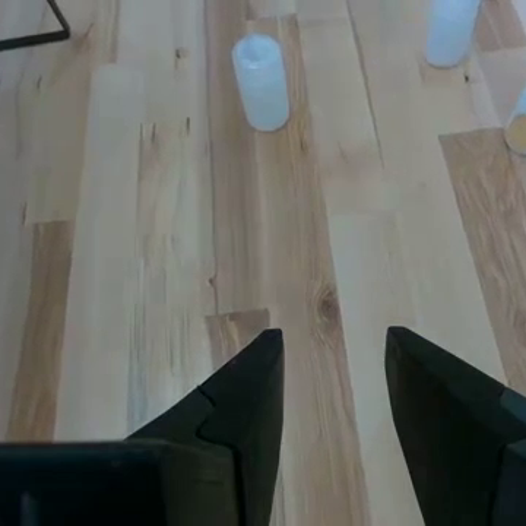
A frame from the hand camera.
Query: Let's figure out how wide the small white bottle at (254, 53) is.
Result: 3.2 centimeters
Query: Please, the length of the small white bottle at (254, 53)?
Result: 6.6 centimeters
